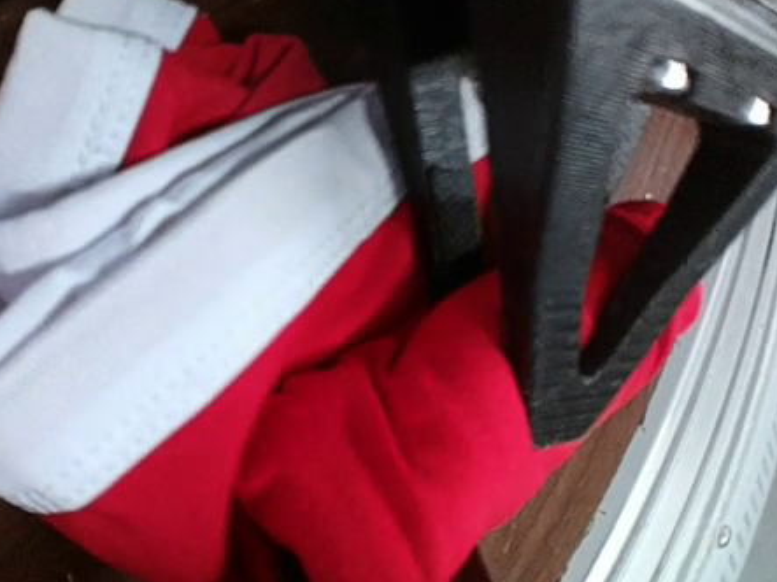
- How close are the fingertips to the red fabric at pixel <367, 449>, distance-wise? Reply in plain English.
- Measured at the fingertips, my distance to the red fabric at pixel <367, 449> is 0.032 m.
